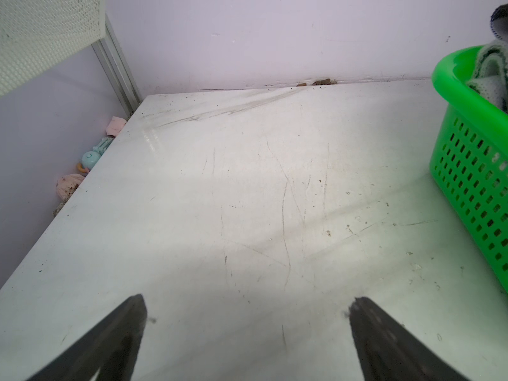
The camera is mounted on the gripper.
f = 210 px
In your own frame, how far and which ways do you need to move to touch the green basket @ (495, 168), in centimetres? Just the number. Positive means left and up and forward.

-17.2, 3.2, 7.7

